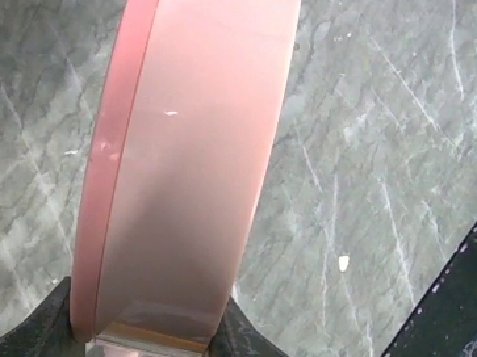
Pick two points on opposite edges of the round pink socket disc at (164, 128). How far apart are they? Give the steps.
Physical span ≈ 2.7 cm
Opposite edges: (97, 113), (270, 154)
Apparent span = √((270 - 97)² + (154 - 113)²) = 178 px
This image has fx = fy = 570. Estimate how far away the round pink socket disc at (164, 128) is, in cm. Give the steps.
Distance = focal length × physical span / apparent span = 570 × 2.7 / 178 = 8.6 cm
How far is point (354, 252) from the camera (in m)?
0.362
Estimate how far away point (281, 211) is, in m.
0.335
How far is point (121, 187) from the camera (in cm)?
8.9
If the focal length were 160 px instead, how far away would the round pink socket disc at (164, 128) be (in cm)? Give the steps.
Distance = focal length × physical span / apparent span = 160 × 2.7 / 178 = 2.4 cm
